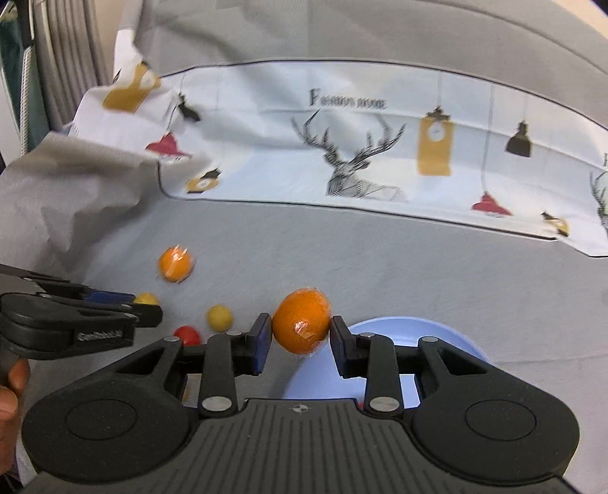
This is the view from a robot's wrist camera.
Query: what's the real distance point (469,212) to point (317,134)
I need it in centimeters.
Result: approx 28.4 centimeters
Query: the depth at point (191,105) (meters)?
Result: It's roughly 0.427 meters from the lens.
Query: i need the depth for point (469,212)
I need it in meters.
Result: Around 0.390 meters.
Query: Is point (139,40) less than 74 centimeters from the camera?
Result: yes
